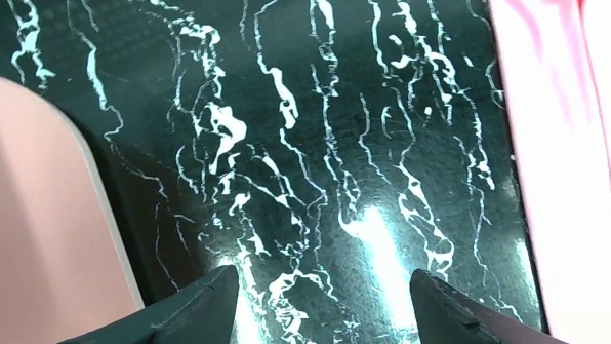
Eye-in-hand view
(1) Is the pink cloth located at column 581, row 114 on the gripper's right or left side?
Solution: right
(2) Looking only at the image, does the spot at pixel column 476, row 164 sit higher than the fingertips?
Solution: yes
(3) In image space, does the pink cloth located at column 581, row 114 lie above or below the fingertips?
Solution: above
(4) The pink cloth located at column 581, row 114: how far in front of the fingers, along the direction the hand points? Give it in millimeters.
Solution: 232 millimeters
